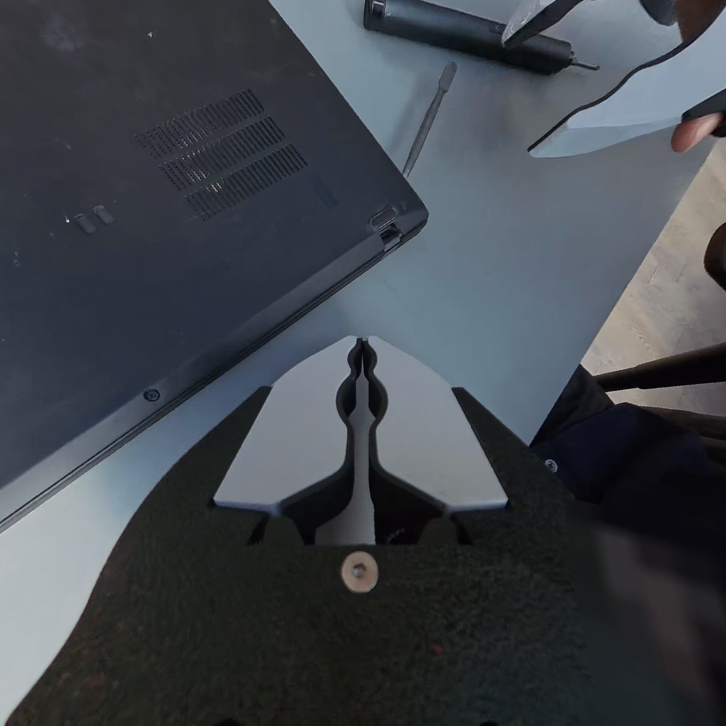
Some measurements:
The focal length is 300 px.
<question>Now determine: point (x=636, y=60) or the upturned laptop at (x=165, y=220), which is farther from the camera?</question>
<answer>point (x=636, y=60)</answer>
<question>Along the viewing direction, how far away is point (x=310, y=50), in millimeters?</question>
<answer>177 millimeters</answer>
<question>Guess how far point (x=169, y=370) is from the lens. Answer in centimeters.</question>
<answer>12.2 centimeters</answer>
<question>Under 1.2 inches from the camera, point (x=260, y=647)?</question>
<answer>no</answer>
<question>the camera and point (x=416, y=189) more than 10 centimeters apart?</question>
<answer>yes</answer>
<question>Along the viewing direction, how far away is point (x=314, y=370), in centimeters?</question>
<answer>10.2 centimeters</answer>
